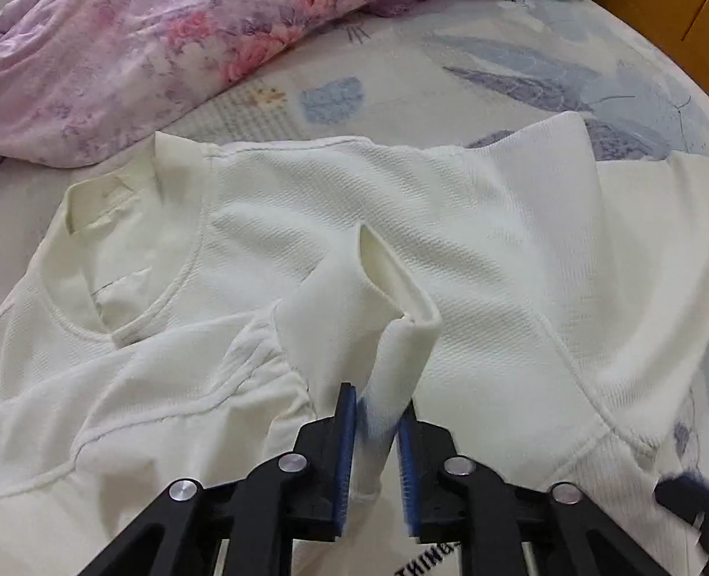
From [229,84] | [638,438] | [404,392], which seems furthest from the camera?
[229,84]

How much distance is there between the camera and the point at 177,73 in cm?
24.5

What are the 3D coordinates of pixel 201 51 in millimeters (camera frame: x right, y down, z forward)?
(-140, -213, 244)

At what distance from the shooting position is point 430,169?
0.771ft

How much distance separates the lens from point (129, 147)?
0.260m

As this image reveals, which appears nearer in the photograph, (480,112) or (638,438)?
(638,438)

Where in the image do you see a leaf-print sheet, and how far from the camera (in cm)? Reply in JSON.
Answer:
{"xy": [578, 74], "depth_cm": 34.5}

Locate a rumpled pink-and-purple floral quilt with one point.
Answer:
(156, 33)

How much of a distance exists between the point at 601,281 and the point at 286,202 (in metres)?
0.213

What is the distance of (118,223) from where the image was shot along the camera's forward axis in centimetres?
23.2

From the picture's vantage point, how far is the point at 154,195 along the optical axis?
0.797 feet

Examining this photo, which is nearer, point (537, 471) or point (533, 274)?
point (537, 471)

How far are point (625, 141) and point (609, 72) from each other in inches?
7.80

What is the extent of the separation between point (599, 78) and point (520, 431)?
500 mm

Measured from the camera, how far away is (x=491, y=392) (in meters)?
0.167

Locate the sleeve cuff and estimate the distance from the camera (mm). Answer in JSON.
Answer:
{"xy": [393, 351], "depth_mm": 95}

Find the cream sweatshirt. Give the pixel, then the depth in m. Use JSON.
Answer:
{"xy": [491, 247], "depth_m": 0.204}

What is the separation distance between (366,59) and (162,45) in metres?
0.210

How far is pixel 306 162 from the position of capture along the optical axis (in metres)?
0.233

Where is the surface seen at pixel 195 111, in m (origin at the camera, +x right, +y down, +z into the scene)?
(-0.145, -0.161, 0.270)

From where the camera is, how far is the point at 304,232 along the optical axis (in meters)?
0.212
